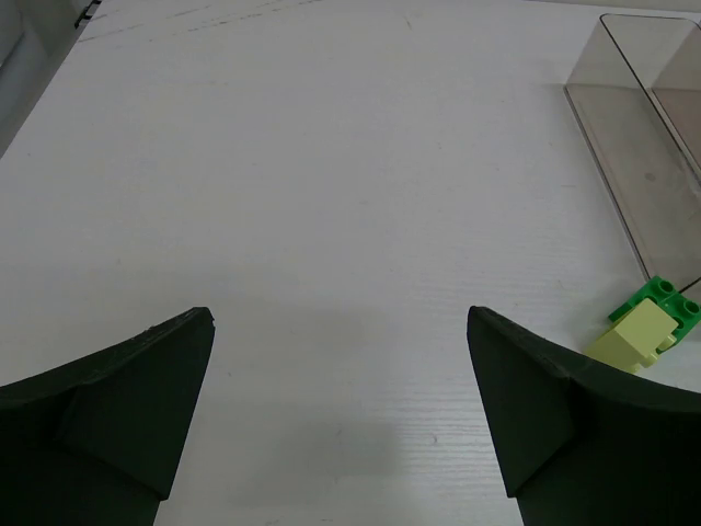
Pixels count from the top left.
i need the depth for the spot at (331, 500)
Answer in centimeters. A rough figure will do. The camera is 19 cm from the spot at (331, 500).
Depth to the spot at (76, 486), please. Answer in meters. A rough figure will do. About 0.08 m from the camera.
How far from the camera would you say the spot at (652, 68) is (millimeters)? Depth: 361 mm.
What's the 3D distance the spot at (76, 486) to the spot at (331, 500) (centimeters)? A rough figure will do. I get 14 cm.
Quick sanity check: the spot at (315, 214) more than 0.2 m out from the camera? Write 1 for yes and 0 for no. 1
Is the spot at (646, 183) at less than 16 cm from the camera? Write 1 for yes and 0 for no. 0
